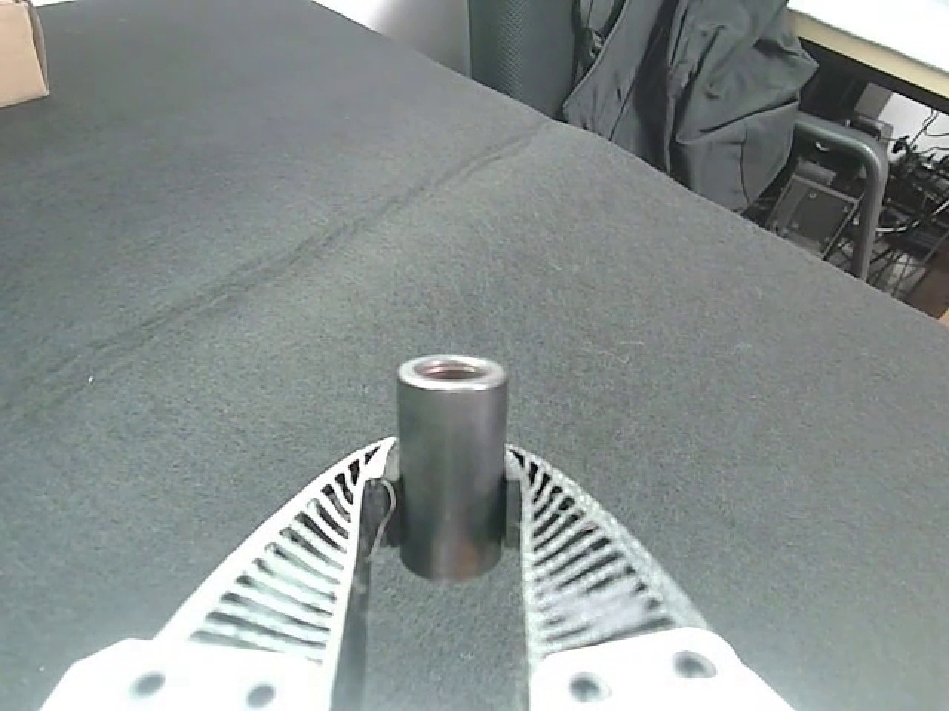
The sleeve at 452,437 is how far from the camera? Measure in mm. 115 millimeters
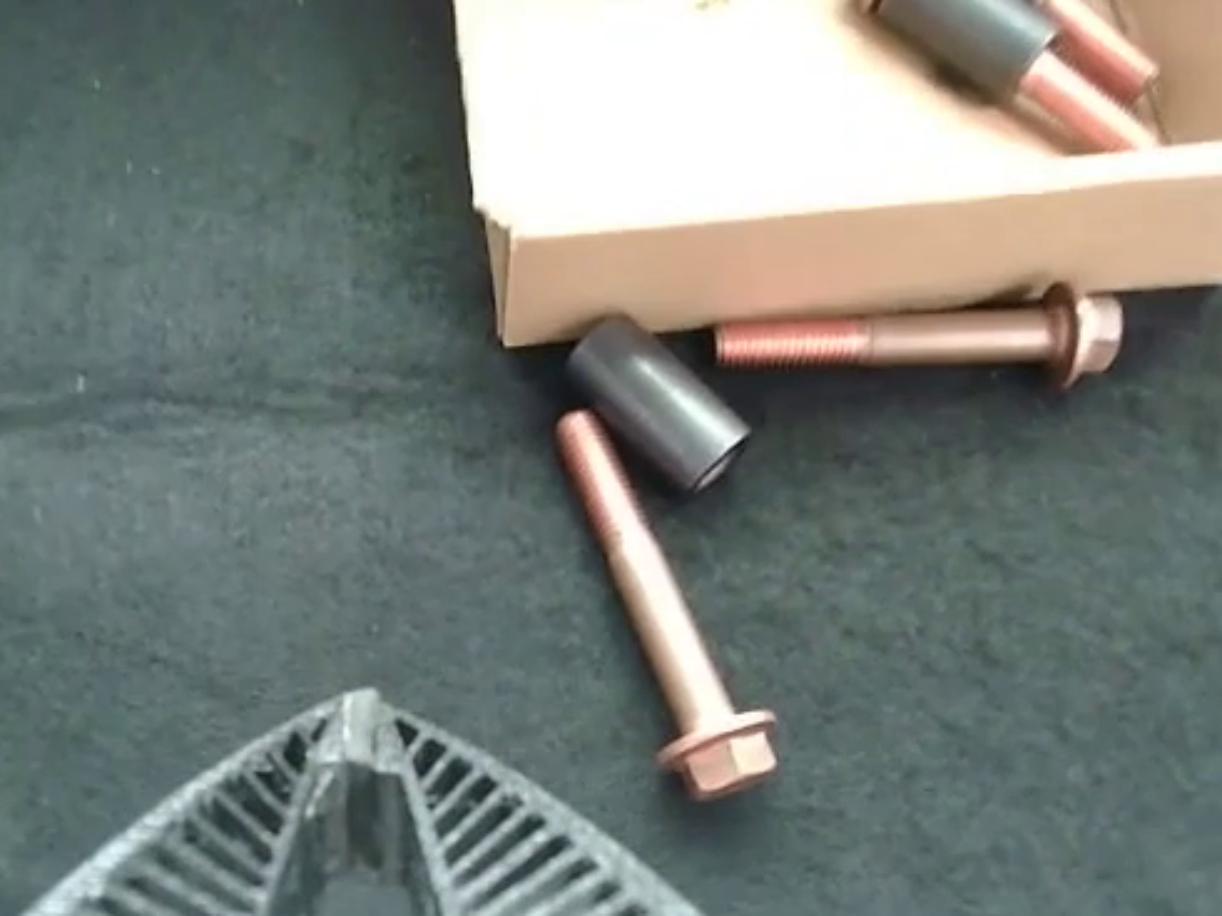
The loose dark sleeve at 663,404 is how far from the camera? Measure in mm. 217 millimeters
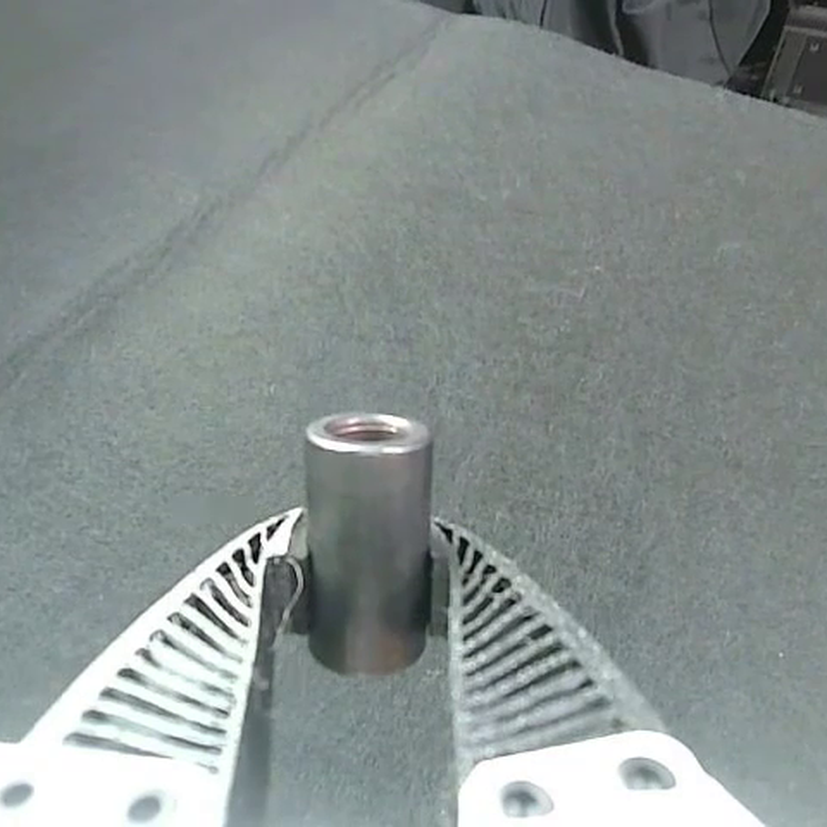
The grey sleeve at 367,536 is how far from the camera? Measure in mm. 116 millimeters
